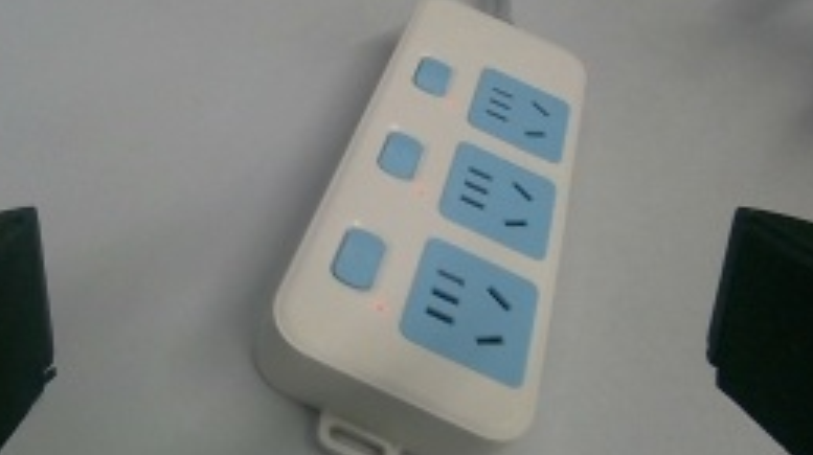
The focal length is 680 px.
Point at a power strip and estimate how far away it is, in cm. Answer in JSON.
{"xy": [403, 340], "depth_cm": 16.9}
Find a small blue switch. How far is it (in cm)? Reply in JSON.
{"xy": [359, 252], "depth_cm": 18.2}
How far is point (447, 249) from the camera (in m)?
0.189
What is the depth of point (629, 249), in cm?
24.6
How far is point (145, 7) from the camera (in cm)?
26.2
